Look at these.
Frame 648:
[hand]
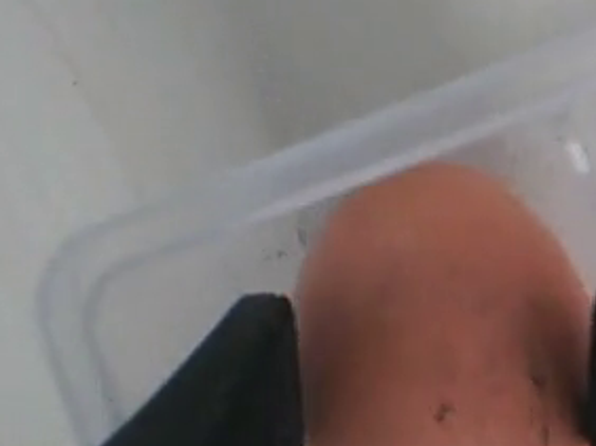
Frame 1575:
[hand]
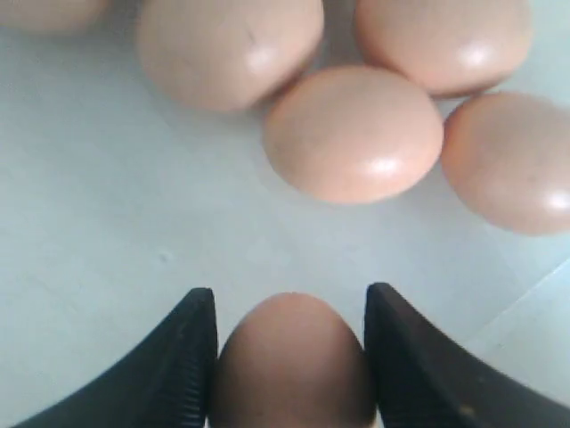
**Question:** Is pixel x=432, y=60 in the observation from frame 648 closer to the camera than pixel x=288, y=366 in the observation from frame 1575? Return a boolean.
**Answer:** false

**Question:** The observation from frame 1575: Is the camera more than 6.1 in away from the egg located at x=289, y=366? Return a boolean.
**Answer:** false

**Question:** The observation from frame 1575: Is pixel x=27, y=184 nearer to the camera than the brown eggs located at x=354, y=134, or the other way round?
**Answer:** brown eggs located at x=354, y=134

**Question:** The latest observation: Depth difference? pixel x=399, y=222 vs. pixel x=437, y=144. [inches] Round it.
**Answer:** 2

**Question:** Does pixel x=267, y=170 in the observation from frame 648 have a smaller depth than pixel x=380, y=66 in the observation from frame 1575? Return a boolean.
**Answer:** false

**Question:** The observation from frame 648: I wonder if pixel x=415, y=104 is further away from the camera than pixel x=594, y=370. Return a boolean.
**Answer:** true

